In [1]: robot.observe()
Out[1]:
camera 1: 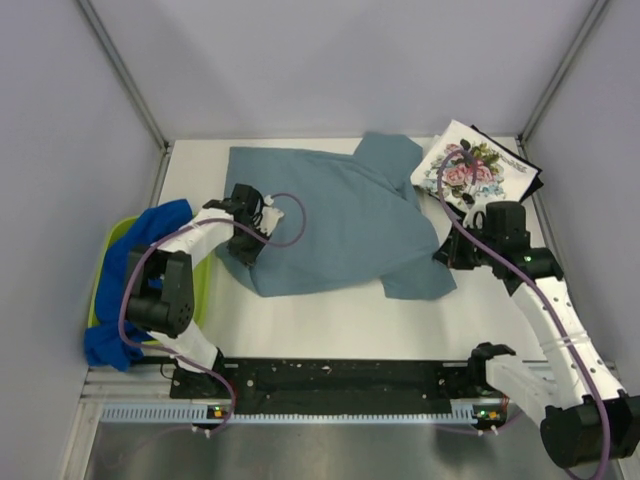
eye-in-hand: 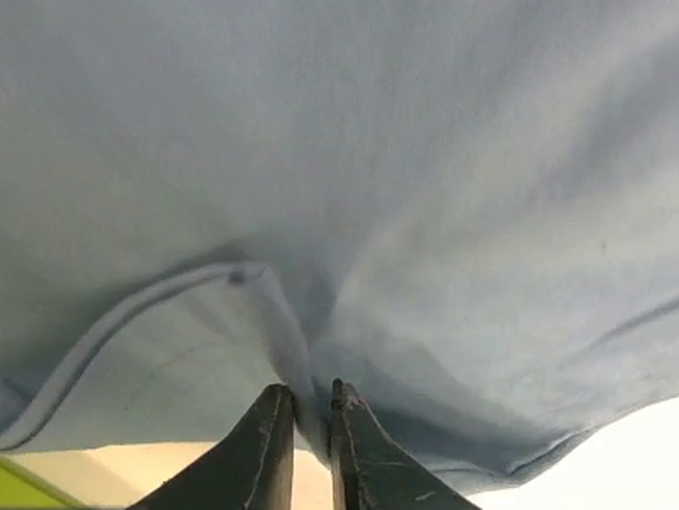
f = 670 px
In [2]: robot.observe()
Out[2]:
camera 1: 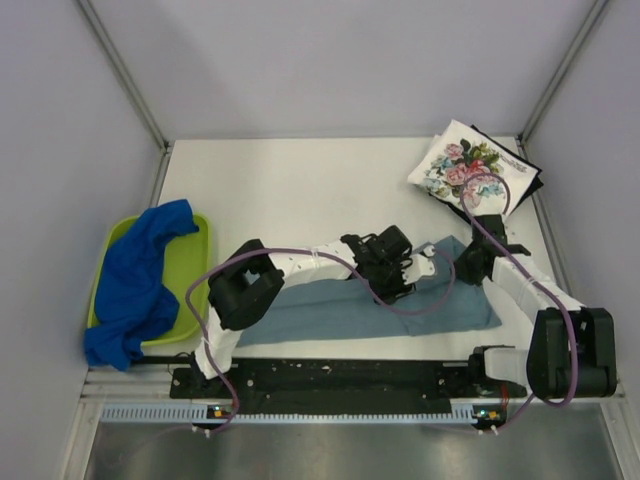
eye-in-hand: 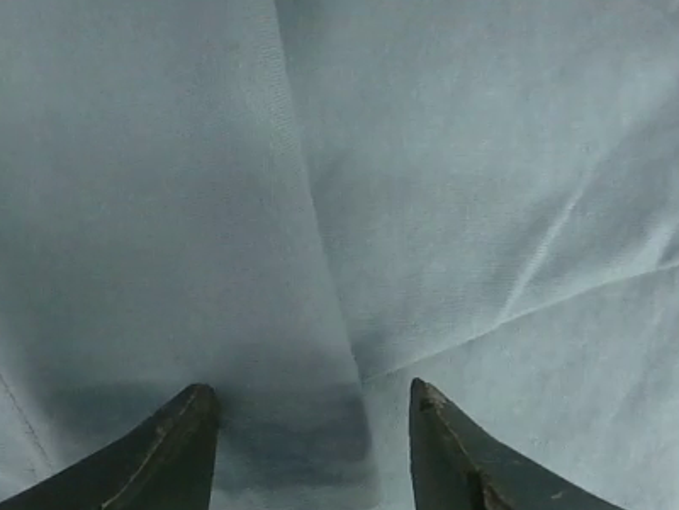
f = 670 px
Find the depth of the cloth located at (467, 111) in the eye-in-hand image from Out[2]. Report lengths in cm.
Looking through the camera, the cloth located at (467, 111) in the eye-in-hand image from Out[2] is about 14.6cm away.
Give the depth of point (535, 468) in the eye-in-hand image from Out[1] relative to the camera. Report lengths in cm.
The camera sees point (535, 468) in the eye-in-hand image from Out[1] at a depth of 19.2cm.
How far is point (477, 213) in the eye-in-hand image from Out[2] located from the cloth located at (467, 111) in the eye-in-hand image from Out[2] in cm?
The estimated distance from the cloth located at (467, 111) in the eye-in-hand image from Out[2] to point (477, 213) in the eye-in-hand image from Out[2] is 2.2cm.
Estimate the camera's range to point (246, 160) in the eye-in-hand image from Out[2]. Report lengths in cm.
In camera coordinates, point (246, 160) in the eye-in-hand image from Out[2] has a depth of 13.6cm.
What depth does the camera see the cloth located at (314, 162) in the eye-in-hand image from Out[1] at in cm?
Seen from the camera, the cloth located at (314, 162) in the eye-in-hand image from Out[1] lies at a depth of 14.3cm.
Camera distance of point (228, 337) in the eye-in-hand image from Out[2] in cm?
The range from the camera to point (228, 337) in the eye-in-hand image from Out[2] is 14.4cm.
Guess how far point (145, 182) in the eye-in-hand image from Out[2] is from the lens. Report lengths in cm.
Point (145, 182) in the eye-in-hand image from Out[2] sits 13.4cm from the camera.
